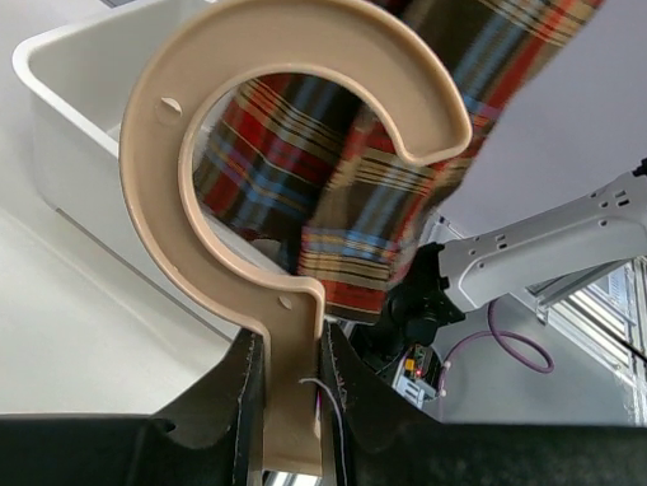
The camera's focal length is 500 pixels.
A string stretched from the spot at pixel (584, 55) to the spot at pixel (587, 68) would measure 1.7 cm.
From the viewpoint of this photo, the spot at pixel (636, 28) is 60.1 cm away.
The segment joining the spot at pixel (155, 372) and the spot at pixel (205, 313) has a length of 7.5 cm.
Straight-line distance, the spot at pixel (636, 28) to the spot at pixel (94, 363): 69.6 cm.
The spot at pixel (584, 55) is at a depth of 63.5 cm.
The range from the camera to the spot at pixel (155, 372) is 46.3 cm.
